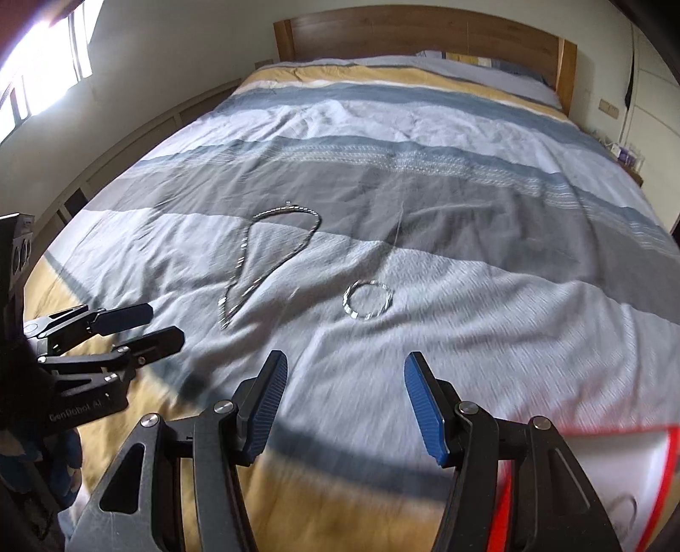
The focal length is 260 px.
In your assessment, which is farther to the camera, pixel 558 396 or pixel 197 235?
pixel 197 235

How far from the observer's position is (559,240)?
0.736 ft

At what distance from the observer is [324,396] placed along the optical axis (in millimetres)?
175

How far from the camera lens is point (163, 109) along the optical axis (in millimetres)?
1037

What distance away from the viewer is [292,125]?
1.703ft

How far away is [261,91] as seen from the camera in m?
0.92

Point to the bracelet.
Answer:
[367,299]

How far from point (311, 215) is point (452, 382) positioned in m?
0.23

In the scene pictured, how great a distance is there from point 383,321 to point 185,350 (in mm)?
174

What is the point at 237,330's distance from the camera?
0.687ft

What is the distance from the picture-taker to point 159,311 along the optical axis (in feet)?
0.75

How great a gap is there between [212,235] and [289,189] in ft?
0.39

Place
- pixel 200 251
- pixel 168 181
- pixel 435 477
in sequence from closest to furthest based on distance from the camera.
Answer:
pixel 435 477 < pixel 200 251 < pixel 168 181

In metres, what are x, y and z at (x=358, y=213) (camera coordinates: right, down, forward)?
(0.014, -0.084, 0.283)

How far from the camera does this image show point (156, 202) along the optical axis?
1.228 ft

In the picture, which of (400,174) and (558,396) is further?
(400,174)

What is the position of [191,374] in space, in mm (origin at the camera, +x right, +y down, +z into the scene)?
(-129, 72, 185)

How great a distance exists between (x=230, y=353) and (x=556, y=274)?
31.0 cm
